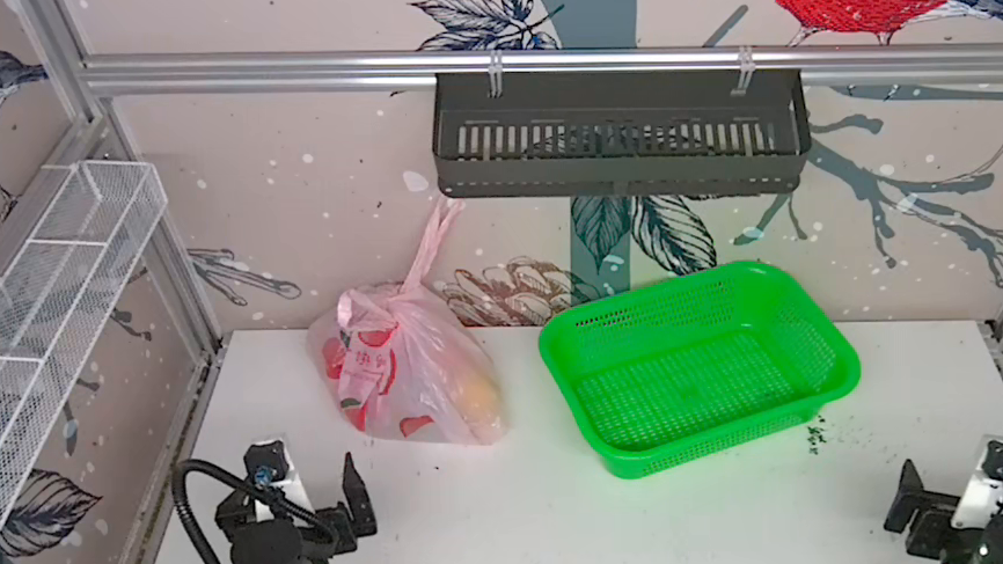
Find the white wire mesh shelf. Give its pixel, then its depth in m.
(94, 217), 0.947 m
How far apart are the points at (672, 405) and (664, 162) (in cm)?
32.3
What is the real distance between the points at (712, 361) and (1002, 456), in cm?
49.7
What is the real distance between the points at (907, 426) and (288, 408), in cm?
85.4
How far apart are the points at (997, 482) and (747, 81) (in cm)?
50.9
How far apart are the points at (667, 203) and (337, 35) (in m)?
0.466
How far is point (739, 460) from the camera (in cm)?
110.4
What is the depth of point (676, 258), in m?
1.221
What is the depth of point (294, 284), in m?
1.236
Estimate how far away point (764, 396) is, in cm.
117.3
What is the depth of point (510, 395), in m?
1.162
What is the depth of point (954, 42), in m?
0.972
